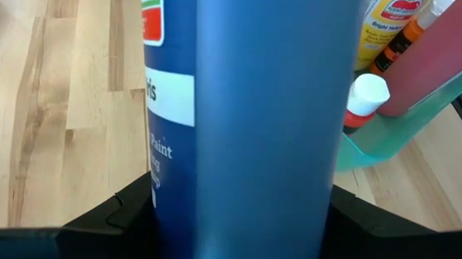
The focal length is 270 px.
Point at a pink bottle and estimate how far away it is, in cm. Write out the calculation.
Location: (430, 63)
Opposite edges: (411, 44), (449, 81)
Apparent size = √((449 - 411)² + (81 - 44)²) = 53 px
True size ≈ 4.6 cm
Distance = focal length · true size / apparent size = 270 · 4.6 / 53 = 23.4 cm
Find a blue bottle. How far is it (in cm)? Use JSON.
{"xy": [250, 37], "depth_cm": 4.5}
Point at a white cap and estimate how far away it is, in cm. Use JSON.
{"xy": [369, 95], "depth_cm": 20.0}
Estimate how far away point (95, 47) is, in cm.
33.9
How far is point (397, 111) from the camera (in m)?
0.297
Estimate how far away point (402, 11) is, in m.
0.251
